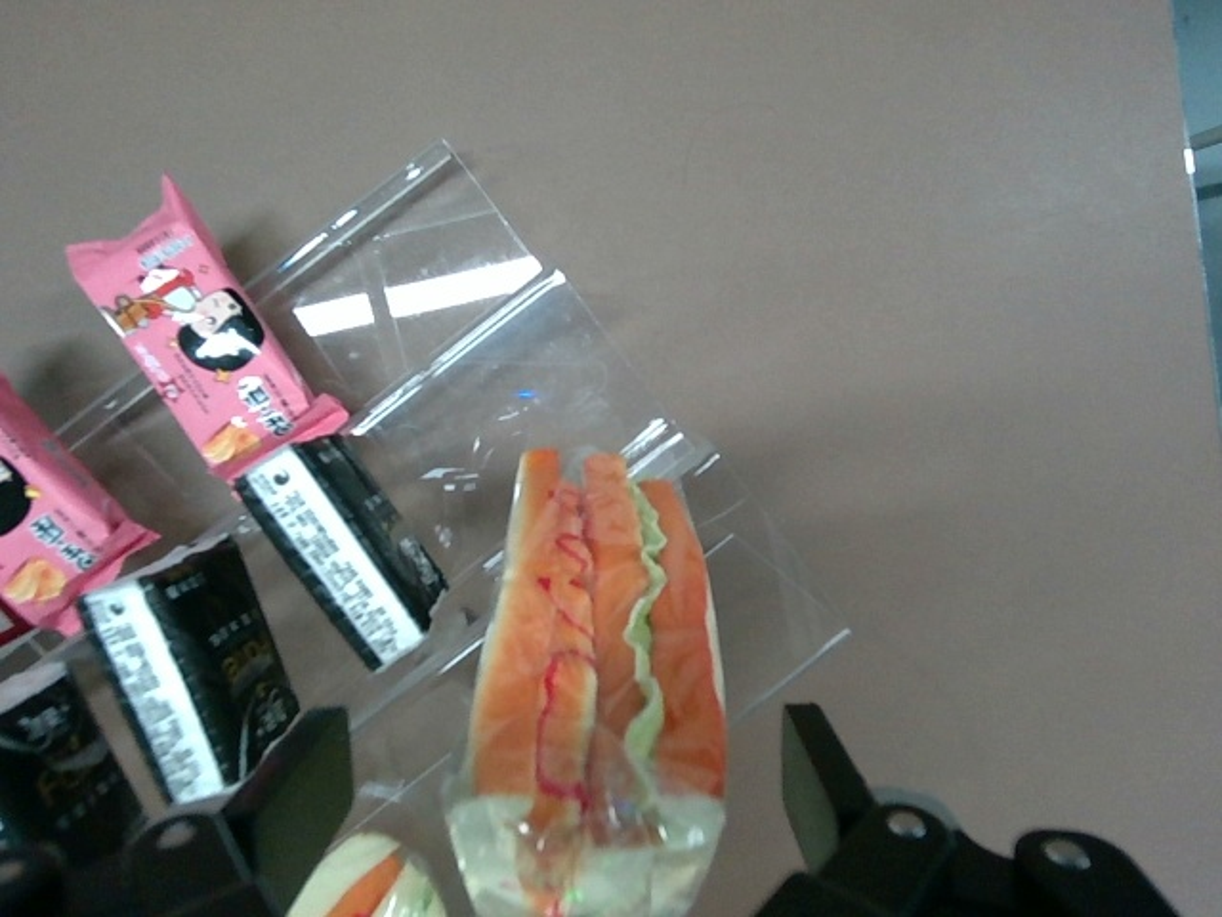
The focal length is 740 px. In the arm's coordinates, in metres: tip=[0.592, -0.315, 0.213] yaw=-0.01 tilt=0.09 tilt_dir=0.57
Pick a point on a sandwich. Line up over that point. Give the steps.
Sandwich: at (596, 652)
Spot straight below the gripper: (573, 712)
Offset right in the image ~ 0.005 m
Offset up in the image ~ 0.014 m
Image right, in the arm's axes = (cos(yaw), sin(yaw)) = (cos(-0.01), sin(-0.01)) = (1.000, -0.010)
Image up, in the arm's axes = (-sin(yaw), cos(yaw)) = (0.010, 1.000)
Move = offset right * image right + offset up * image up = 0.005 * (1.000, -0.010) + 0.014 * (0.010, 1.000) = (0.005, 0.014) m
Target = tip + move = (0.592, -0.315) + (0.005, 0.014) = (0.597, -0.301) m
Distance to move = sqrt(0.005**2 + 0.014**2) = 0.015 m
Lined up before the move (within 0.02 m)? 0.015 < 0.02, so yes
